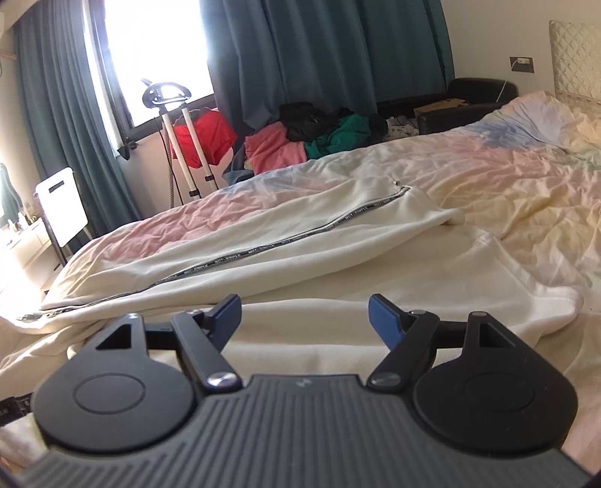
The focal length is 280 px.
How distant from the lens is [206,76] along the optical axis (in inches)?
57.78

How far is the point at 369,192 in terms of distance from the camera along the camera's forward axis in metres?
0.518

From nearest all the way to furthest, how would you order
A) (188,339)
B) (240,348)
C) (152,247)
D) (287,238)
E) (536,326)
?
(188,339)
(536,326)
(240,348)
(287,238)
(152,247)

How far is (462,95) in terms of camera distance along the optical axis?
1.452 m

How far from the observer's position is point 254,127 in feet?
4.954

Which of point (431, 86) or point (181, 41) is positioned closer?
point (181, 41)

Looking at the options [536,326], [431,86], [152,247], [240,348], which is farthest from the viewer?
[431,86]

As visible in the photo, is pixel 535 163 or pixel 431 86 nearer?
pixel 535 163

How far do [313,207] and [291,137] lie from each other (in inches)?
38.46

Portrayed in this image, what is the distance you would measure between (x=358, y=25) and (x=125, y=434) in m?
1.840

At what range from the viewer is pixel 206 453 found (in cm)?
3.6

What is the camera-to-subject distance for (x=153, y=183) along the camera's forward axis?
67.70 inches

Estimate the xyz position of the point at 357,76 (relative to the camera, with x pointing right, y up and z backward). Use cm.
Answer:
(31.4, 97.9, -150.5)

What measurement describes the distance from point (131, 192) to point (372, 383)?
6.931 ft

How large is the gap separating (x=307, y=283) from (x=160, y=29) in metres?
1.904

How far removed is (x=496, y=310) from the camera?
0.241m

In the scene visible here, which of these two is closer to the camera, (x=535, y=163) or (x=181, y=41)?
(x=535, y=163)

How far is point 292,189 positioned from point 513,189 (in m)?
0.470

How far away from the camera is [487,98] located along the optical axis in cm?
122.3

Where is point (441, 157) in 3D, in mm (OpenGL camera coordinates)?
(324, 187, -597)

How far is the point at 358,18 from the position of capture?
128.3cm

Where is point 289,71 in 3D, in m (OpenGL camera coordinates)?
(-0.095, 0.972, -1.452)

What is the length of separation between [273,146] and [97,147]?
1.232 m
